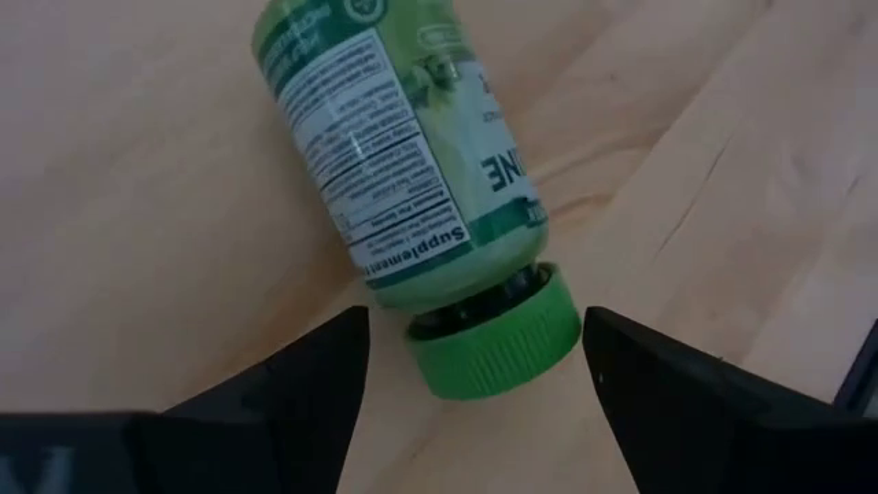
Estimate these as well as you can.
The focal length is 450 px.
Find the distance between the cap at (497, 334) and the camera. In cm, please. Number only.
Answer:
9.8
